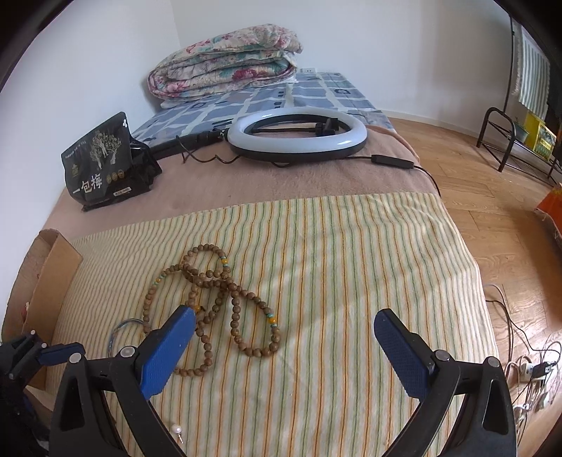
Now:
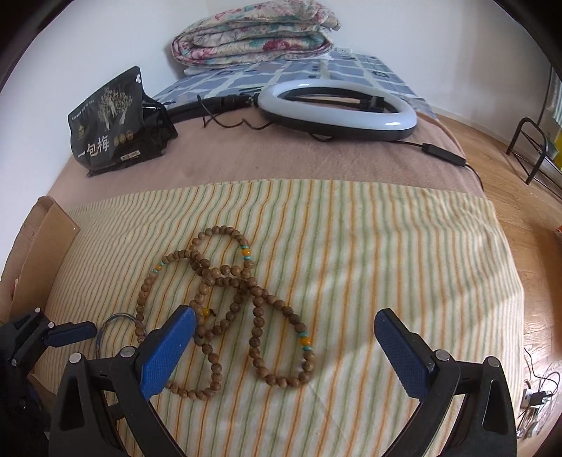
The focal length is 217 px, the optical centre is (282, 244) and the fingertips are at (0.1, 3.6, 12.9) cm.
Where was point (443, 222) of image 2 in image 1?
[385, 219]
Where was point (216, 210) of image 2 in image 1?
[200, 232]
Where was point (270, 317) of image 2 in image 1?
[245, 305]
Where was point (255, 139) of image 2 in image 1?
[227, 171]
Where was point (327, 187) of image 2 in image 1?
[284, 206]
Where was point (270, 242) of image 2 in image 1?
[242, 252]
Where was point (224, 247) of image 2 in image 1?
[208, 259]
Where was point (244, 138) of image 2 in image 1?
[219, 171]
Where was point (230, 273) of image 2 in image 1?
[213, 276]
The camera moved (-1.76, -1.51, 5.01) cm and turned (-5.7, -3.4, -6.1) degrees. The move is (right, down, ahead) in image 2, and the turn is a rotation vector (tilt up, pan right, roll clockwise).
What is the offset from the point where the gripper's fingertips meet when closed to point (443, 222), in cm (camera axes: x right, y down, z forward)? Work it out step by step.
In image 1: (385, 219)
Lens distortion: too large to triangulate
Depth by eye ≈ 15.5 cm
Right of the camera ≈ 14.6 cm
Down from the camera ≈ -2.0 cm
From the fingertips = (right, down, depth) - fingertips = (14.6, -2.0, 15.5) - (0.1, 3.6, 12.9) = (14.5, -5.6, 2.6) cm
Between the fingers? no
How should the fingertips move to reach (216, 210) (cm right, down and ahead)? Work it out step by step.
In image 1: (200, 232)
Lens distortion: small
Without the rotation = (200, 232) rotated by (5.7, 3.4, 6.1) degrees = (216, 203)
Shift in y = 203 - 210 = -7 px, too small to triangulate
Depth by eye ≈ 18.5 cm
Right of the camera ≈ -5.9 cm
Down from the camera ≈ -3.0 cm
From the fingertips = (right, down, depth) - fingertips = (-5.9, -3.0, 18.5) - (0.1, 3.6, 12.9) = (-6.0, -6.6, 5.6) cm
Between the fingers? no
